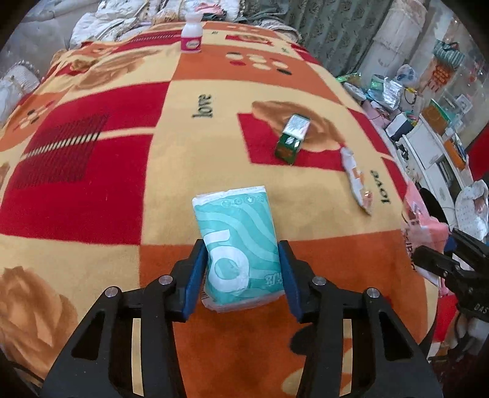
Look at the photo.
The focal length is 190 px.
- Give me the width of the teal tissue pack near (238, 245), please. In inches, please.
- 1.7 inches
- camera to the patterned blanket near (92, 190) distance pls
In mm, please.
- 140 millimetres
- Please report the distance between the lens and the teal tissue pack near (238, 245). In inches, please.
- 4.3 inches
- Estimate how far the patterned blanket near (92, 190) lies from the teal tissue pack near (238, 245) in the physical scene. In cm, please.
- 15.2 centimetres
